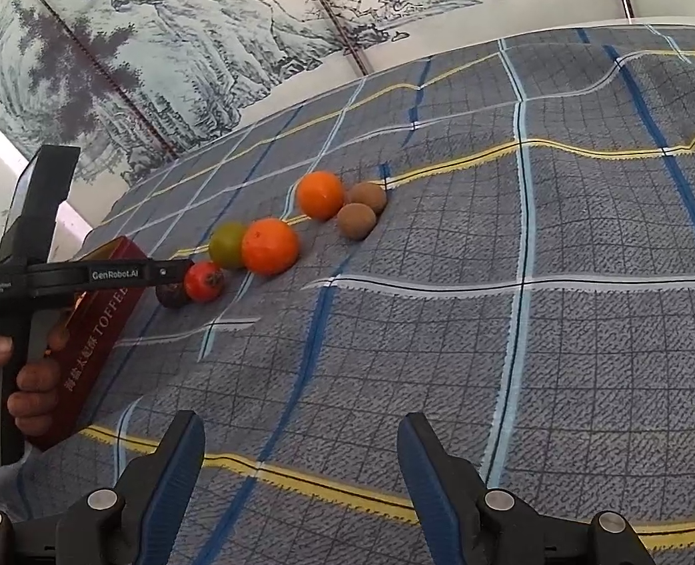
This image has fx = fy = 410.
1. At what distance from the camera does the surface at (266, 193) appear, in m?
About 0.400 metres.
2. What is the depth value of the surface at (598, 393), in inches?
About 5.2 inches.
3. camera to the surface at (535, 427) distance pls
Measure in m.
About 0.138 metres.
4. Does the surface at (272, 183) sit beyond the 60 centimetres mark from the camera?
No.
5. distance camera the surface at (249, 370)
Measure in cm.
About 21.2 centimetres.
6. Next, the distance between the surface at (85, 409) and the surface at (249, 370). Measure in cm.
About 19.2 centimetres.
